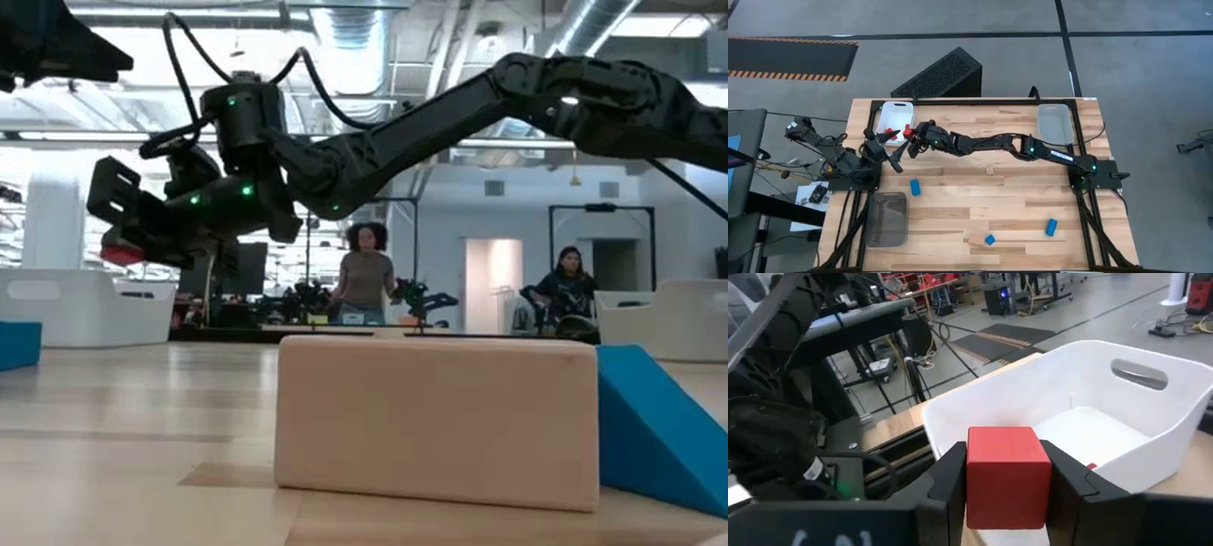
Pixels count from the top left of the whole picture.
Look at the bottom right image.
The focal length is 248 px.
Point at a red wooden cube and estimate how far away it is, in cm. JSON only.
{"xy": [1007, 477], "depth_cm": 8.2}
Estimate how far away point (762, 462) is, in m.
0.20
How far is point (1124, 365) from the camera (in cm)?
23.1
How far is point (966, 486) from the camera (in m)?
0.08
